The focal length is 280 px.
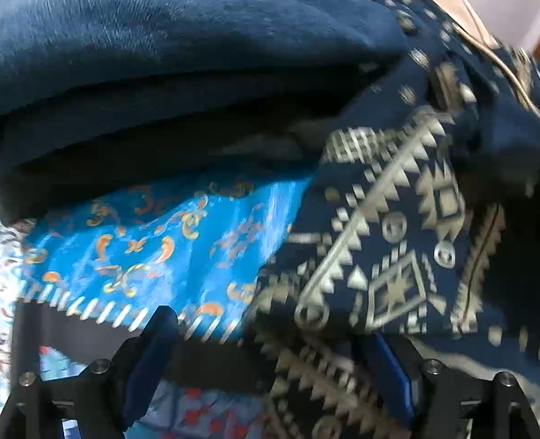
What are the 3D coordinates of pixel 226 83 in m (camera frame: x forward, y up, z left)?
(0.104, 0.056, 0.018)

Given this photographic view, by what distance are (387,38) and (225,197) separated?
129 mm

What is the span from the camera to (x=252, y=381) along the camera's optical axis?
12.6cm

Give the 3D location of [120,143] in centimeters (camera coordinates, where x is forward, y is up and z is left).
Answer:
(12.2, 3.9, 7.4)

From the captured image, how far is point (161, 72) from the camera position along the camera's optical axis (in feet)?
0.283

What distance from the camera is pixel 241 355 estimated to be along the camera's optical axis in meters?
0.133

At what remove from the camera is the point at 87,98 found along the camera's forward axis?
83 mm

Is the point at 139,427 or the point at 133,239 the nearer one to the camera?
the point at 139,427

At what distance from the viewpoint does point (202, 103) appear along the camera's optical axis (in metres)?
0.111

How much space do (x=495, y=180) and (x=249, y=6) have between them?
0.123m

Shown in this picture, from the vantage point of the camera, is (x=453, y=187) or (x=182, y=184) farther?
(x=182, y=184)

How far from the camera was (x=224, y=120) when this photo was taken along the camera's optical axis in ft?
0.420

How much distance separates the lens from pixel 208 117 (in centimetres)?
12.5

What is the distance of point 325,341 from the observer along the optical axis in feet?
0.331

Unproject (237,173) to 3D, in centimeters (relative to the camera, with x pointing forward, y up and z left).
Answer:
(17.3, 2.9, 2.0)

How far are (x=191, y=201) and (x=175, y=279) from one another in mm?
49

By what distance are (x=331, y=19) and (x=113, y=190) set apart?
0.156 metres

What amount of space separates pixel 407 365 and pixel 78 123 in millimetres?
149

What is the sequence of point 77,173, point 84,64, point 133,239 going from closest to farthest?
point 84,64
point 77,173
point 133,239

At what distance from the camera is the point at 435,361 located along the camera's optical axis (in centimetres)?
6.6

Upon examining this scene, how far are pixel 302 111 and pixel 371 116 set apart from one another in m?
0.035

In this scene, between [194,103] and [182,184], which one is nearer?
[194,103]

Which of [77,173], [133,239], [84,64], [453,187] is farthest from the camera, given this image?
[133,239]
